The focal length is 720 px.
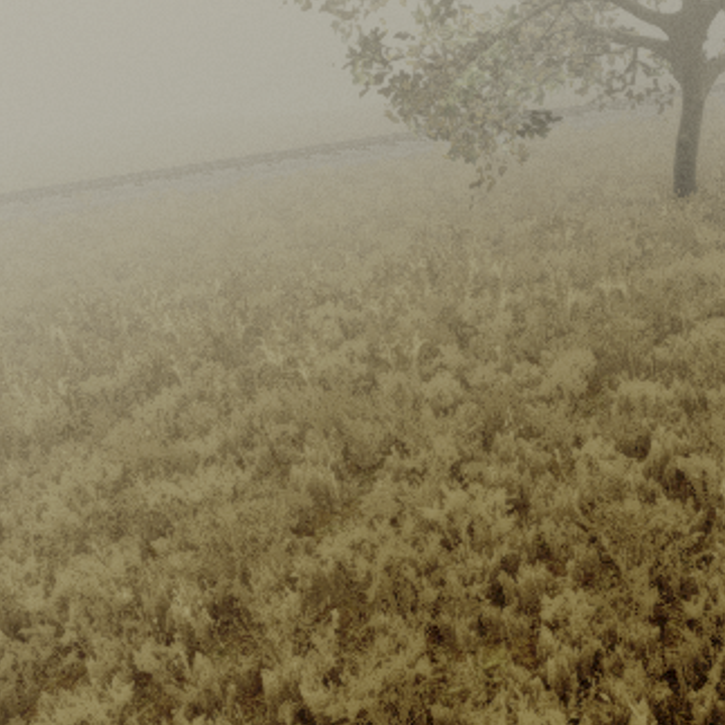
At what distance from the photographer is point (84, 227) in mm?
20401

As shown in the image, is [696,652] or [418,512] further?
[418,512]

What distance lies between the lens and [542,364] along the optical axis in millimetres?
8298

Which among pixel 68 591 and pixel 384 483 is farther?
pixel 384 483

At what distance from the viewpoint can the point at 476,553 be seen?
16.7 ft

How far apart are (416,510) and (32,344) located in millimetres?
8099

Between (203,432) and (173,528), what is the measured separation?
143 centimetres

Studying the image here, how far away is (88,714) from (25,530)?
8.51ft

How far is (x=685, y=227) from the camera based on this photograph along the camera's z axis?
1087 cm

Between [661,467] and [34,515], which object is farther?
[34,515]

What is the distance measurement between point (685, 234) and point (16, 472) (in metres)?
9.57

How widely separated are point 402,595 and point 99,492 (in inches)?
117

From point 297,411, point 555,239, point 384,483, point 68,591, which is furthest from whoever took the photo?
point 555,239

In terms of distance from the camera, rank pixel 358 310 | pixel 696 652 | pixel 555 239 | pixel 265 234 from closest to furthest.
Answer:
pixel 696 652 < pixel 358 310 < pixel 555 239 < pixel 265 234

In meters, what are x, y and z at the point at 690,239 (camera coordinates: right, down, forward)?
(5.22, -1.97, 10.67)

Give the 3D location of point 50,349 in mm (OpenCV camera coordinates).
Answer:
(-4402, -247, 11191)

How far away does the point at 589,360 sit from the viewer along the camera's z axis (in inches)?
290

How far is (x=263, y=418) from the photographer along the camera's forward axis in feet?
25.0

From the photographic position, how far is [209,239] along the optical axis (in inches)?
642

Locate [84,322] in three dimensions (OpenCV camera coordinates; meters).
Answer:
(-4.39, -0.71, 12.42)
